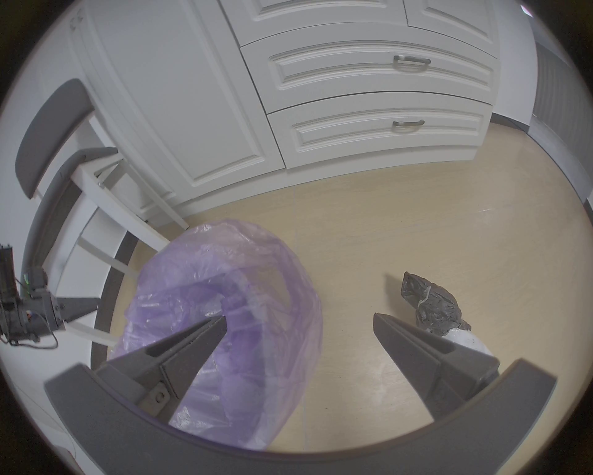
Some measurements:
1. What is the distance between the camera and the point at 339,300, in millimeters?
Around 326 mm.
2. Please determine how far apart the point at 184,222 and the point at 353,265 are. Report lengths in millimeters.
Around 674 mm.
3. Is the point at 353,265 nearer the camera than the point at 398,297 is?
Nope.
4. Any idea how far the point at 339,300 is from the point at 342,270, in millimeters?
Around 69 mm.
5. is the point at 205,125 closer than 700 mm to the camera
Yep.
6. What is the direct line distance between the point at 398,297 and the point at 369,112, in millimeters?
Around 464 mm.
